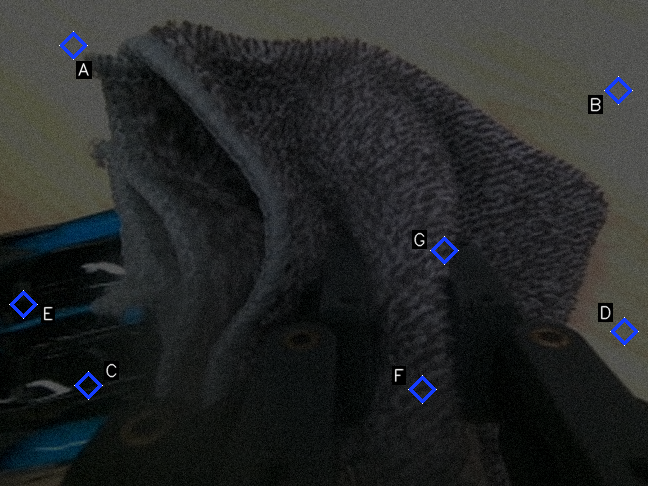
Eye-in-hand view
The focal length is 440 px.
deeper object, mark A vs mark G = mark A
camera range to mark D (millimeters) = 123
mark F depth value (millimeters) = 72
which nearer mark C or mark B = mark C
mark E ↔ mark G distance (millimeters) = 99
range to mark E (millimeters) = 110
